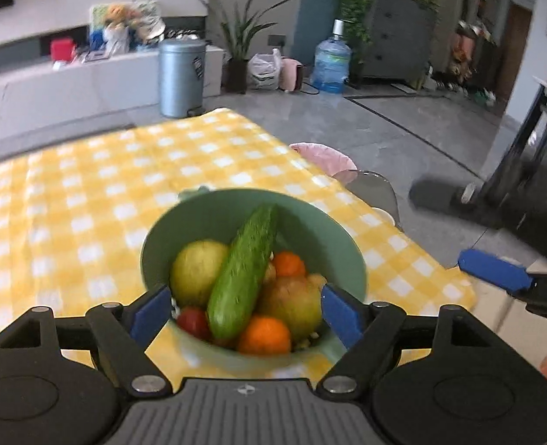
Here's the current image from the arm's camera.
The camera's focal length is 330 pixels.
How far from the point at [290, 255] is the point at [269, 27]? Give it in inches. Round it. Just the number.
89
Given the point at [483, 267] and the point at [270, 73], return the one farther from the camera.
point at [270, 73]
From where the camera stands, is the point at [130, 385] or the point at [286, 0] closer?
point at [130, 385]
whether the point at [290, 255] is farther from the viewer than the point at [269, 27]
no
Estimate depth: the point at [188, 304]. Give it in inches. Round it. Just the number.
10
